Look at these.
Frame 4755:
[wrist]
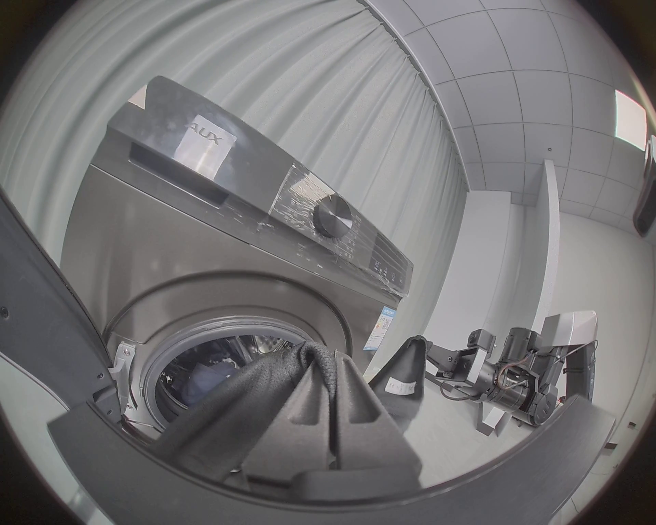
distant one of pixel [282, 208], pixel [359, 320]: pixel [359, 320]
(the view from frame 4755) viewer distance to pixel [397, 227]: 1.26 m
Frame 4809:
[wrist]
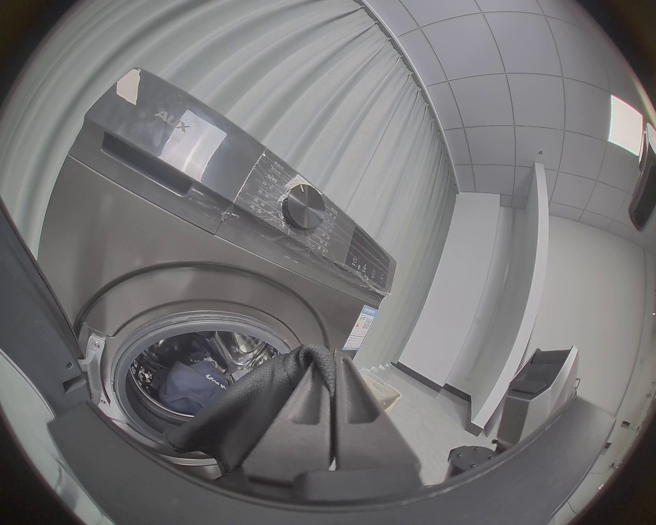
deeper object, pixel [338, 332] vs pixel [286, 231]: pixel [338, 332]
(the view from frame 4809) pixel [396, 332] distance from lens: 1.92 m
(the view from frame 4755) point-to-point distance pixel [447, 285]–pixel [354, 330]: 2.48 m
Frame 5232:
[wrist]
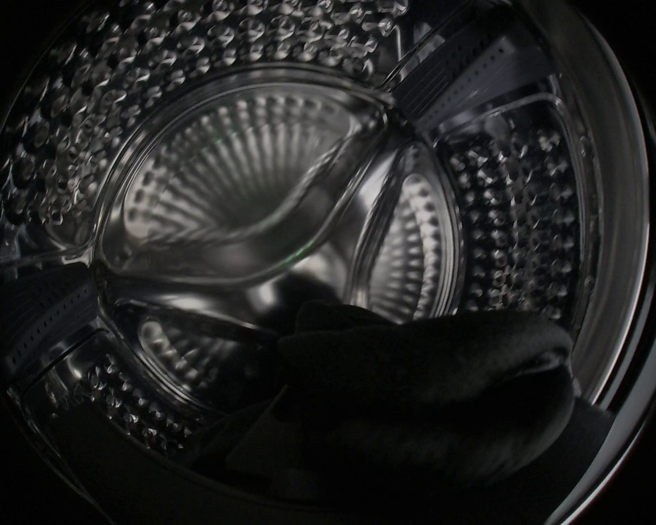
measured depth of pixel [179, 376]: 0.16 m
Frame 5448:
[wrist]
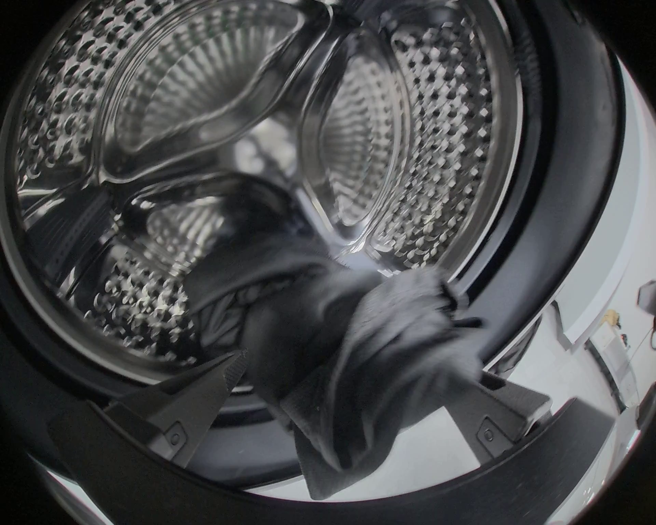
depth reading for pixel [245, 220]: 0.27 m
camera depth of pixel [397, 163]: 0.30 m
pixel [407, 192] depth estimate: 0.30 m
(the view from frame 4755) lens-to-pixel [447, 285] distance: 2.20 m
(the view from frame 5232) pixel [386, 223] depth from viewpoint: 0.18 m
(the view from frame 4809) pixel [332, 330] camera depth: 0.33 m
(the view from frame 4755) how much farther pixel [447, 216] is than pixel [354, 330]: 1.58 m
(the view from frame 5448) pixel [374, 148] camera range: 0.28 m
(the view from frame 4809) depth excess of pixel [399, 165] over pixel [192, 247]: 1.10 m
